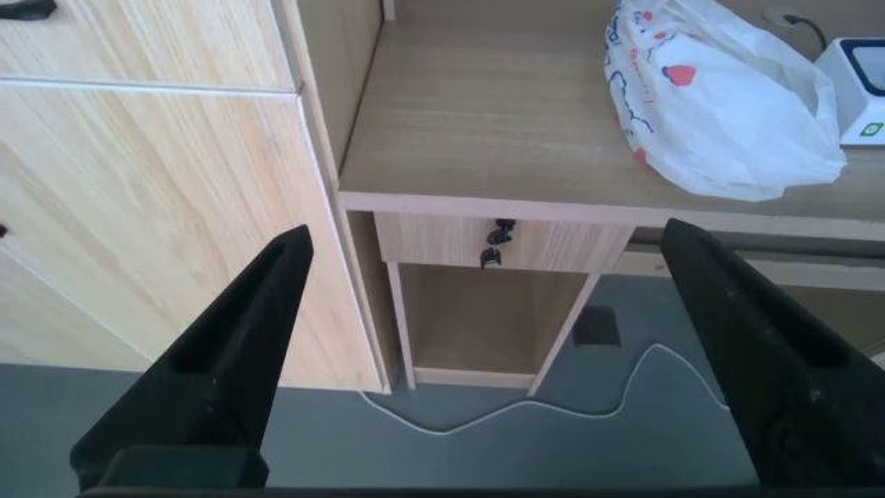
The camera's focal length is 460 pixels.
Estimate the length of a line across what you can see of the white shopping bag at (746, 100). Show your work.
Physical size ≈ 24.4 cm
Opposite edges: (613, 100), (835, 100)
Size in pixels = 835 - 613 = 222 px
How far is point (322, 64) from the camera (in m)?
0.402
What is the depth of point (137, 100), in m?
0.389
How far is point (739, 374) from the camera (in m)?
0.095
